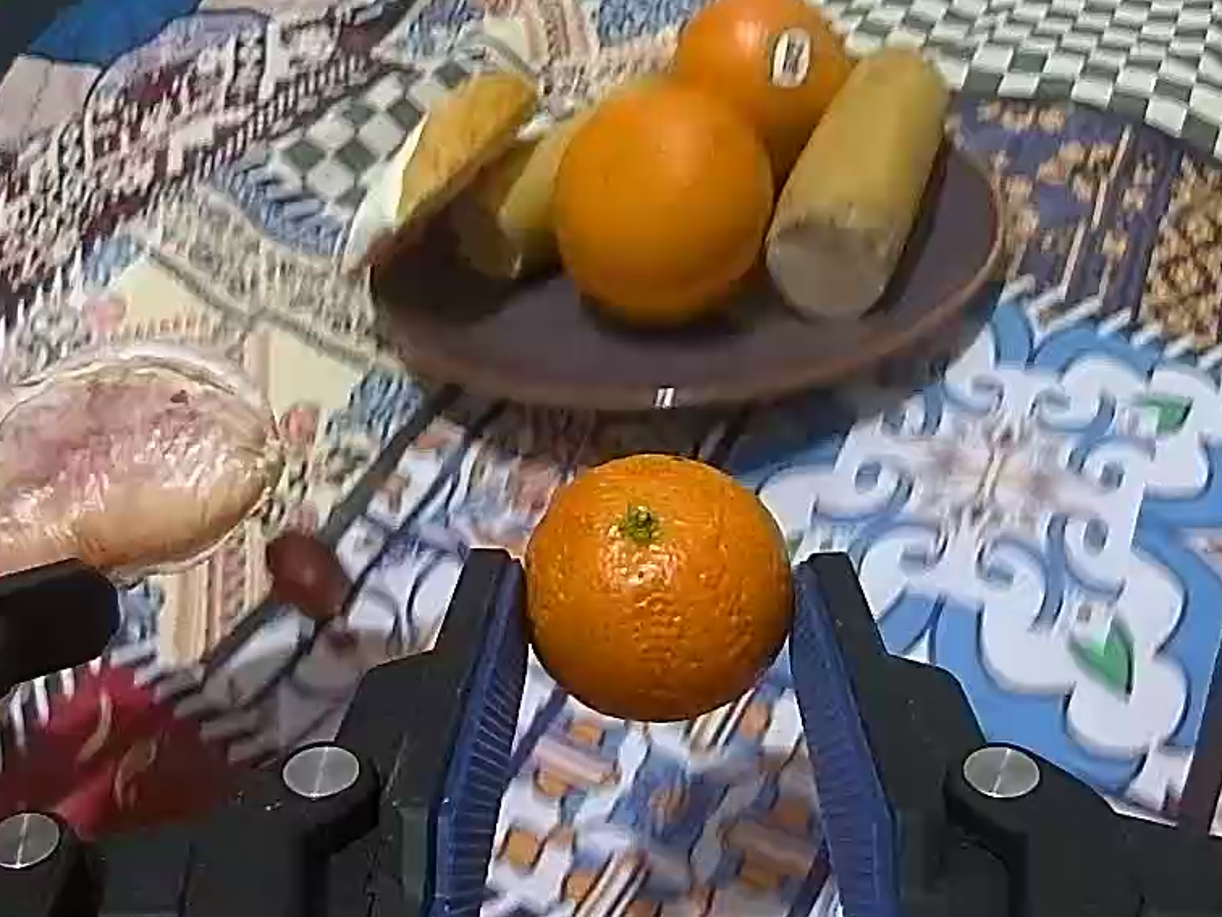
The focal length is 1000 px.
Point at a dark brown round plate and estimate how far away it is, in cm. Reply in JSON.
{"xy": [938, 308], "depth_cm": 24.5}
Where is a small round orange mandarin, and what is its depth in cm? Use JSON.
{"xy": [658, 586], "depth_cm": 10.9}
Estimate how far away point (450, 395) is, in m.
0.28
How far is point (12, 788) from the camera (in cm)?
19.3
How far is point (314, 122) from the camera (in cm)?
40.4
